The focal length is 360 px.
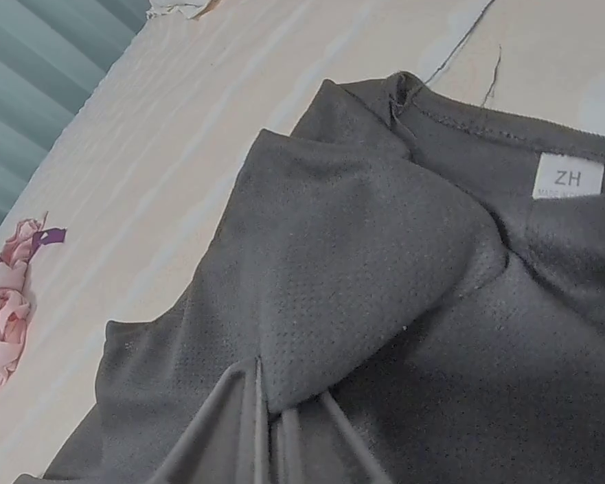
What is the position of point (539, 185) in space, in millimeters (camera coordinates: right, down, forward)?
(73, -15, 98)

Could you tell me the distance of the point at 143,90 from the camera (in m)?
0.453

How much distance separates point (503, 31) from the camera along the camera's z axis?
0.410 ft

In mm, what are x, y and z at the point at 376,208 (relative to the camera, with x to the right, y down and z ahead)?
(21, -9, 101)

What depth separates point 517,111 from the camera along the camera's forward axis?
11.0 cm

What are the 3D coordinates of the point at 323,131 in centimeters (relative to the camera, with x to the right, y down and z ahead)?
(1.0, -4.7, 14.8)

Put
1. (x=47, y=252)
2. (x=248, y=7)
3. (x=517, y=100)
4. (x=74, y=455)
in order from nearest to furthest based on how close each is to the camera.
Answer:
1. (x=517, y=100)
2. (x=74, y=455)
3. (x=248, y=7)
4. (x=47, y=252)

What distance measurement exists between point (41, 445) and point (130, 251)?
16.5cm

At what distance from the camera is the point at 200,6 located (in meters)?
0.433

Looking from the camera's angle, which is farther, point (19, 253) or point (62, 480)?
point (19, 253)

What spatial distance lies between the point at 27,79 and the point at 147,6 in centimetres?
57.9

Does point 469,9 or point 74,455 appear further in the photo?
point 74,455

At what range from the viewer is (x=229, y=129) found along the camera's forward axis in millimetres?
233

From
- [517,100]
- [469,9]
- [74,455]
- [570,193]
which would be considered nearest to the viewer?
[570,193]

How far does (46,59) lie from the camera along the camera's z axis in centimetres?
105.2

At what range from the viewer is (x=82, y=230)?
13.39 inches

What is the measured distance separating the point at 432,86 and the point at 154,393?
0.575 feet

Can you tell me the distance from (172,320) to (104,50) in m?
1.469

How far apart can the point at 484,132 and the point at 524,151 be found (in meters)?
0.016

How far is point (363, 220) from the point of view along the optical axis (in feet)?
0.330

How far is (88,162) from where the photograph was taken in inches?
18.31

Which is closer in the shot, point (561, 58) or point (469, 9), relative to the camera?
point (561, 58)

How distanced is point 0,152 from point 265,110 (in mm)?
1578
